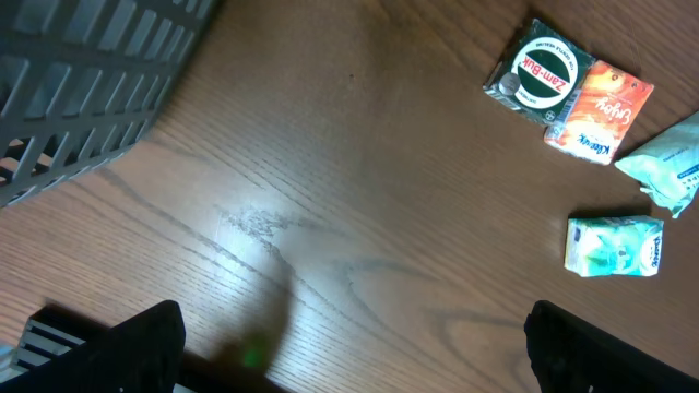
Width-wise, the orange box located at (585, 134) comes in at 51mm.
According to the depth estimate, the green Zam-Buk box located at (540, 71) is 288mm from the camera.
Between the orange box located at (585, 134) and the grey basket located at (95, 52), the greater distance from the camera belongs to the orange box.
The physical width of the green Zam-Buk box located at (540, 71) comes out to 70mm.
